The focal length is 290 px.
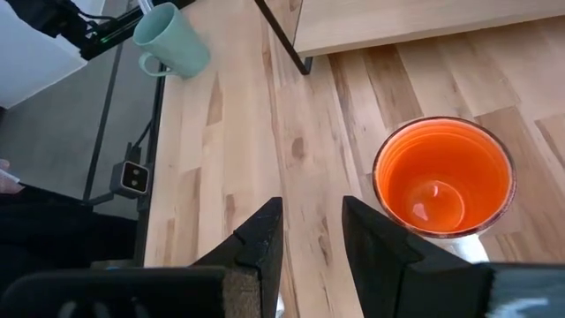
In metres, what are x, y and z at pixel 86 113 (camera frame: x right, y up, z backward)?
(-1.685, 0.386, -2.363)

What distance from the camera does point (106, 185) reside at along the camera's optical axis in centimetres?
188.0

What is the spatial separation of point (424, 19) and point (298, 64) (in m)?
0.159

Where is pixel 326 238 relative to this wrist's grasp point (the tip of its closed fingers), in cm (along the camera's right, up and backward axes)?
(3.1, -6.7, -20.4)

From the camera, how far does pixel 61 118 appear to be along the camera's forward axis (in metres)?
2.512

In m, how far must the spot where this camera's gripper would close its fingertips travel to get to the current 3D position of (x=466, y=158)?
0.168

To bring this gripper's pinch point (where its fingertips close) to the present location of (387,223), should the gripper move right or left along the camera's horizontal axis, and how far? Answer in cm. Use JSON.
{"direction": "right", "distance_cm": 1.8}

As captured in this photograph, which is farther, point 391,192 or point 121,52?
point 121,52

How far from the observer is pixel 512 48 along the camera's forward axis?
0.310 m

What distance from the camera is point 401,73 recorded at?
0.354m

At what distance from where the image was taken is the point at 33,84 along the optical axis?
284.0cm

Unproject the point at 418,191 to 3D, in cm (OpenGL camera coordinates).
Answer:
(12.6, -3.1, -27.8)

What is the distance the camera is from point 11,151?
104.43 inches

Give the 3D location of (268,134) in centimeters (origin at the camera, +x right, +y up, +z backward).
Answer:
(-2.7, 3.5, -40.2)

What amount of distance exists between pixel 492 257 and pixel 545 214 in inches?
2.28

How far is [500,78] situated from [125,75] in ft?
8.622

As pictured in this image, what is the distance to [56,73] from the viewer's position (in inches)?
109.91

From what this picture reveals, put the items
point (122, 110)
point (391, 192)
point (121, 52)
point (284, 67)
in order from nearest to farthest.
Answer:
point (391, 192) → point (284, 67) → point (122, 110) → point (121, 52)

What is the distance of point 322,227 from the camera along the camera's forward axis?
319 millimetres

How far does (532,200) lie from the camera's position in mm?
251

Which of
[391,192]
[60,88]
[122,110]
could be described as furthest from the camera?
[60,88]

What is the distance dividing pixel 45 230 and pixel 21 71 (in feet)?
10.088

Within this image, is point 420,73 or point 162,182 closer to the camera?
point 420,73

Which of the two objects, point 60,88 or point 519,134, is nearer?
point 519,134

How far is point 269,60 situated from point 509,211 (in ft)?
1.215

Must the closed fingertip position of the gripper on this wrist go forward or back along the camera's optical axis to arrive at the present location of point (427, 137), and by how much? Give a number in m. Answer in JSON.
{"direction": "forward", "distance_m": 0.111}

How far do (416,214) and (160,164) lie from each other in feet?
1.277
